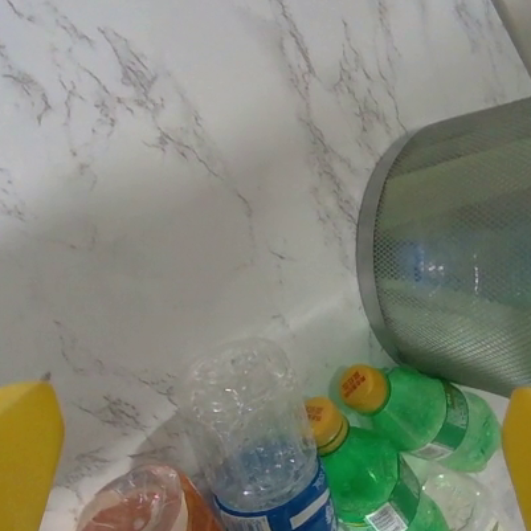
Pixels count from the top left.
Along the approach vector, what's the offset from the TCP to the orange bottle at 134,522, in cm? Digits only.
7.0
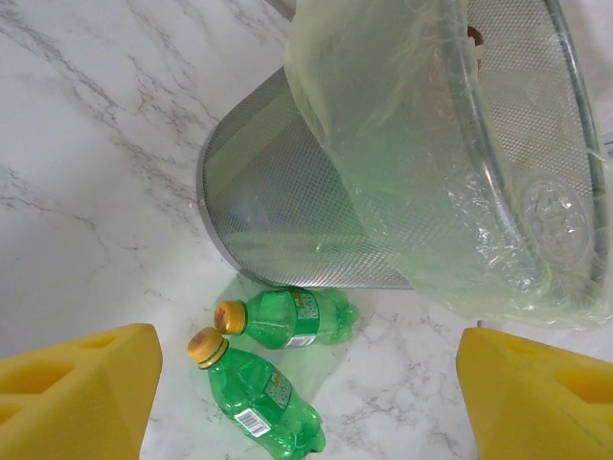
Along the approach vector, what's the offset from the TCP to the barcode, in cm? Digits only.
12.5
